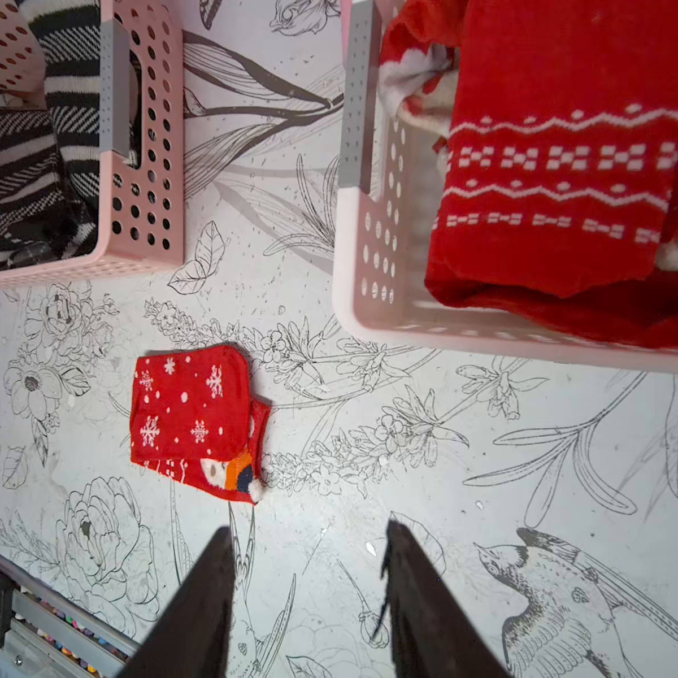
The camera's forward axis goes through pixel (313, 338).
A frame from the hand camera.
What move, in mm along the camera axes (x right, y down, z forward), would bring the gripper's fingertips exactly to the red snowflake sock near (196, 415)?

-88, 10, 201

